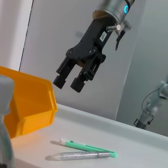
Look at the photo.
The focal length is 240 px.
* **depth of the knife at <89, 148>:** 0.51 m
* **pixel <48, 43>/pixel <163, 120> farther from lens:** pixel <163, 120>
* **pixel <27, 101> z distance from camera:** 0.57 m
